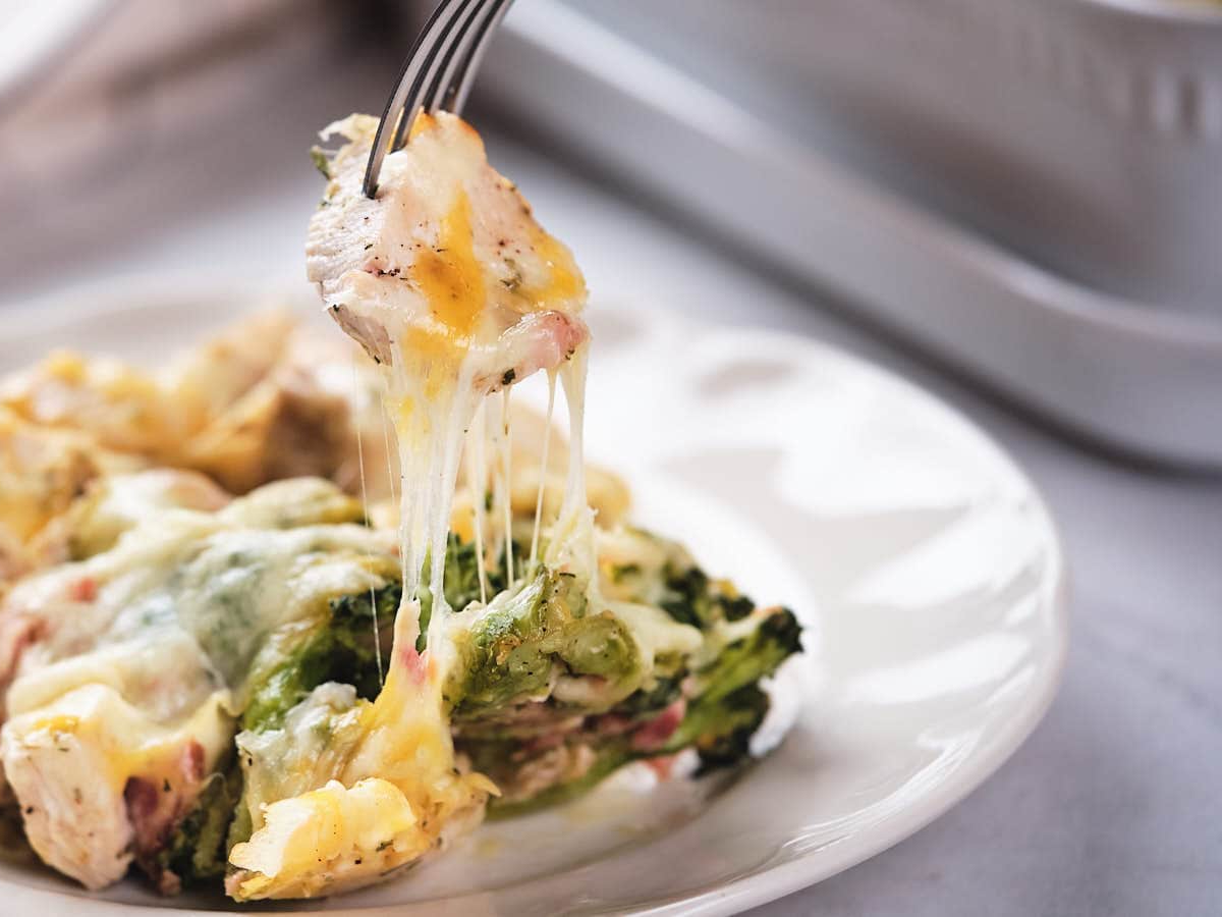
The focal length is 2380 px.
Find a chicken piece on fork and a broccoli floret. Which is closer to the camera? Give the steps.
Chicken piece on fork: pixel (440, 258), depth: about 36.0 cm
Broccoli floret: pixel (613, 745), depth: about 40.8 cm
Depths: 36.0 < 40.8
Answer: chicken piece on fork
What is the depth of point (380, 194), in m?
0.361
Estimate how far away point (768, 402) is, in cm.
51.0
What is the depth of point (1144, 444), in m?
0.533
